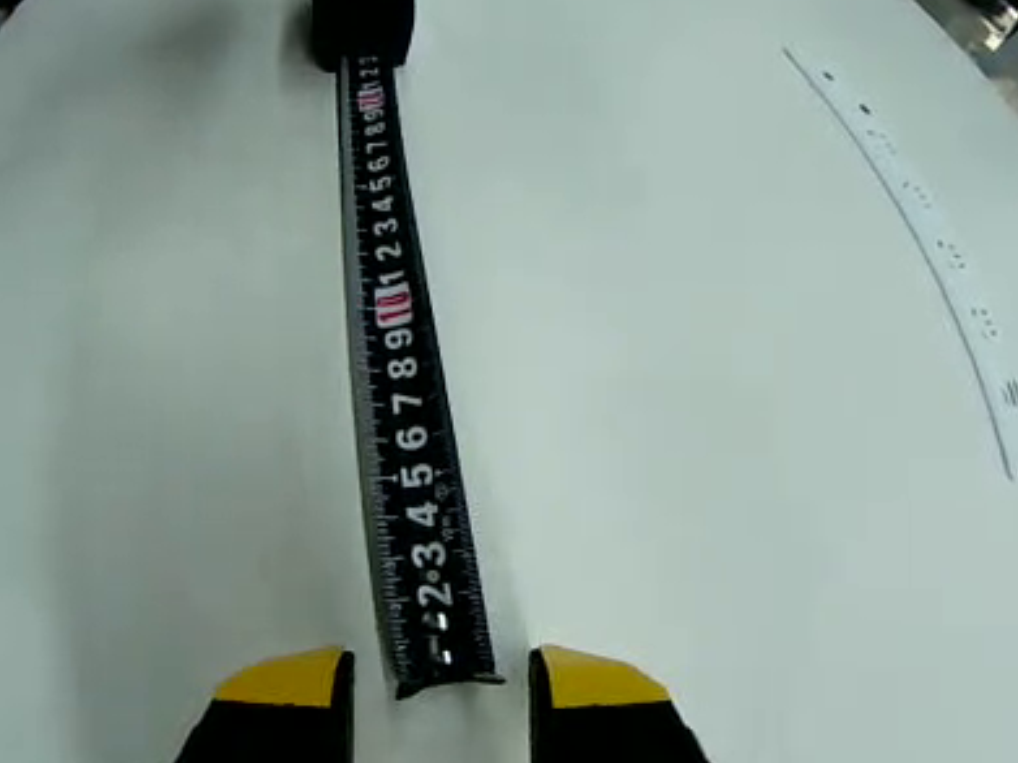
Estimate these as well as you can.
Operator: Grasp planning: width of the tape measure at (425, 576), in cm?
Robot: 2.4 centimeters, roughly.
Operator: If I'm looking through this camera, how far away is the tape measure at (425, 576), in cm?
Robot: Roughly 12.6 centimeters from the viewpoint.
